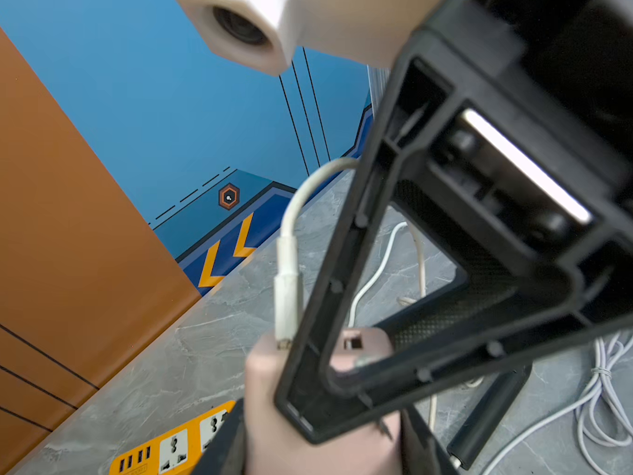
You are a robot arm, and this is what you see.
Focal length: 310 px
What depth does the camera see the white plug at column 288, row 297 at, in cm? 8.6 centimeters
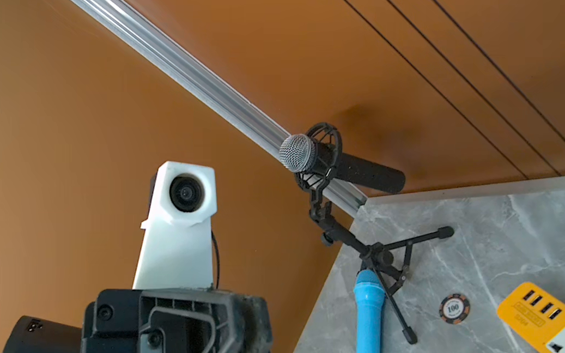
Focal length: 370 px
What depth does the camera see the point at column 296, row 98 at, in cm? 67.3 centimeters
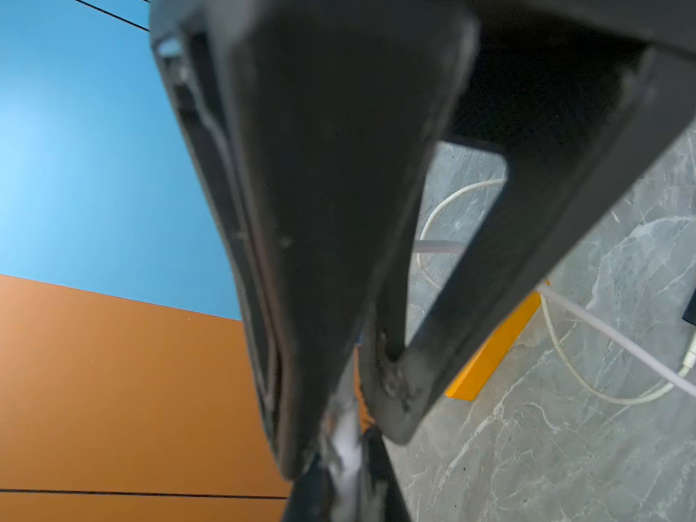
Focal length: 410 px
What depth does the camera see the white plug at column 344, row 459 at, in cm? 8.4 centimeters
